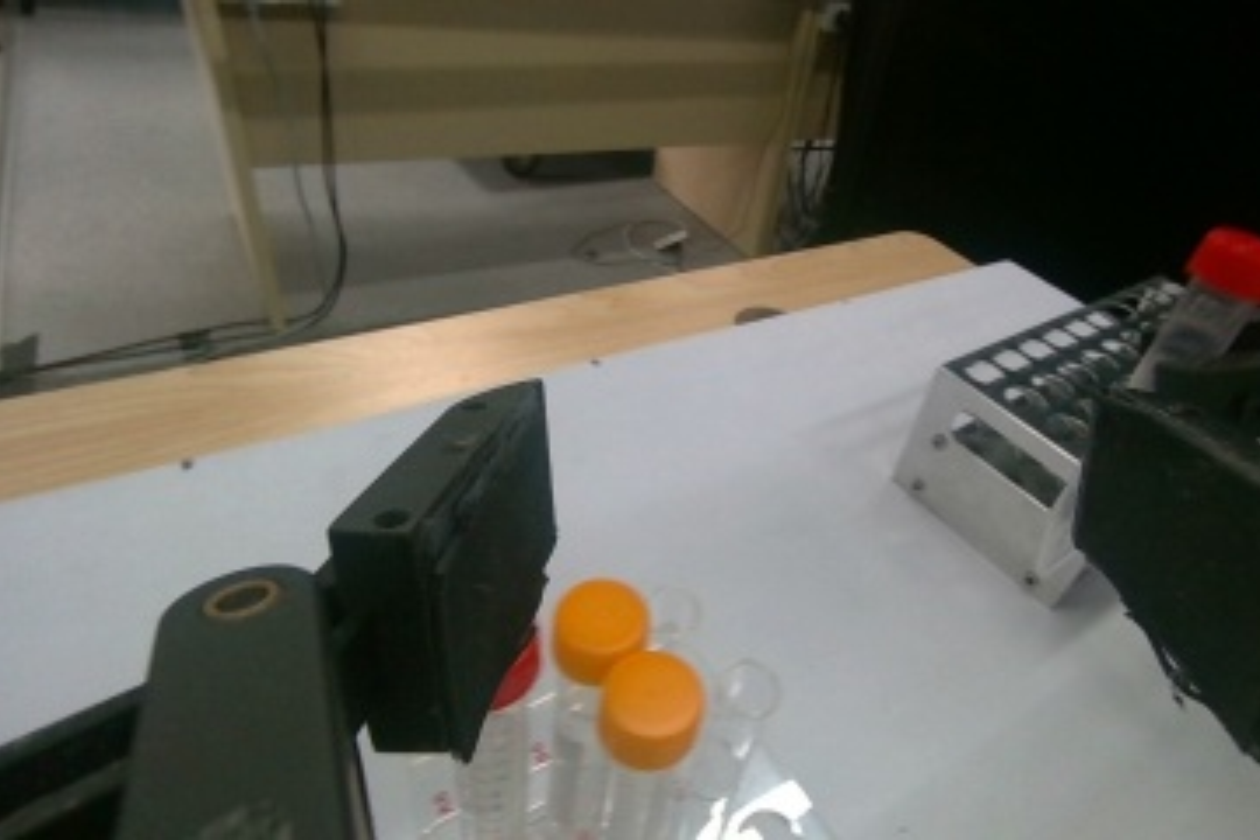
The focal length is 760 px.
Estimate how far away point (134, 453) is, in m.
0.35
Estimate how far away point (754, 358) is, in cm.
47.0
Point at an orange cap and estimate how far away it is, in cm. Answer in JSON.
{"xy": [652, 687], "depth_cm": 14.9}
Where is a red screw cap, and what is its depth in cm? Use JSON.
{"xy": [1240, 264], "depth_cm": 18.6}
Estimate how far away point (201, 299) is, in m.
1.55
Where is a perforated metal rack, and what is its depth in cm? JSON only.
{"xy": [999, 439], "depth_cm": 35.8}
